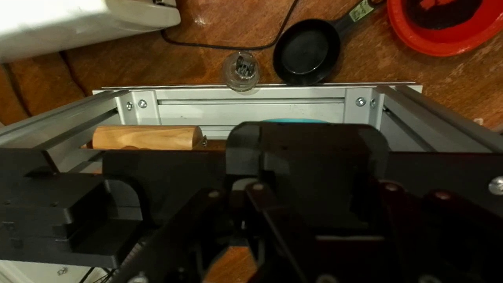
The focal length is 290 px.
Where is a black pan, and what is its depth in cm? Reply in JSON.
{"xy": [307, 52], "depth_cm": 41.4}
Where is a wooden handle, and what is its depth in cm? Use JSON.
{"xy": [147, 136], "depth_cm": 30.9}
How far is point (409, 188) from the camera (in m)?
0.191
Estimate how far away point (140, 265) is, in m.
0.082
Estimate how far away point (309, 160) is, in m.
0.145
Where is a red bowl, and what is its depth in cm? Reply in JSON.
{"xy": [444, 45], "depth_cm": 35.4}
